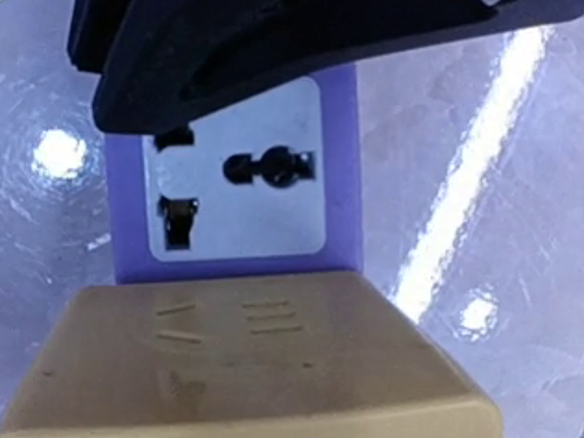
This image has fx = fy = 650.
distance from camera to point column 60, row 48? Answer in millimeters. A rough figure will do.
144
distance from camera to point column 19, row 248? Answer in millimeters. A rough figure will do.
150
distance from camera to point column 76, row 244? Answer in millimeters. A rough figure will do.
152
distance from camera to point column 241, row 222? Answer in millimeters. A rough figure will do.
122
distance from camera to point column 115, row 411? Answer in millimeters. A rough figure will do.
67
